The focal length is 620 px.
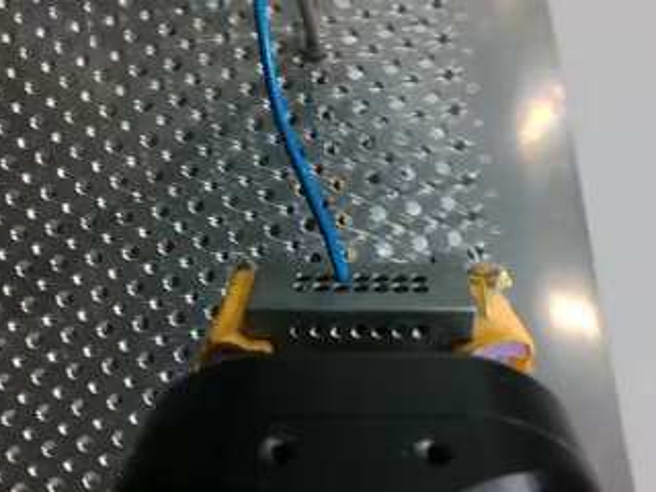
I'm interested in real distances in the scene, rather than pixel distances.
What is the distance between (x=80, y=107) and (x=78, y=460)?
0.664ft

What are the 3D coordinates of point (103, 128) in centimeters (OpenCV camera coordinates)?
(-13.1, -6.9, 37.4)

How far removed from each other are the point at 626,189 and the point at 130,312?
0.965 ft

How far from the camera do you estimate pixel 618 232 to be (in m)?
0.352

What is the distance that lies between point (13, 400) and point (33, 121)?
0.160m

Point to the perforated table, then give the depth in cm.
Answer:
(419, 154), 35.1 cm

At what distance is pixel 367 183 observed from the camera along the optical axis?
1.154ft

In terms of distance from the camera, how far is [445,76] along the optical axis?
357 millimetres

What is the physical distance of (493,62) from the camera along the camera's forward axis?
1.176 ft

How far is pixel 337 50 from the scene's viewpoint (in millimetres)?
362

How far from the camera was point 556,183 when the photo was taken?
35.0 centimetres

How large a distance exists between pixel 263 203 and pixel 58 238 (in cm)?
12.0

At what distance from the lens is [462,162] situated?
1.152 feet

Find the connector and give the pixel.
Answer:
[357,306]

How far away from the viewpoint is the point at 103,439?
35.2cm

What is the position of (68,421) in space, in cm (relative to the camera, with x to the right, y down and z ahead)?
(-14.5, 9.8, 35.3)
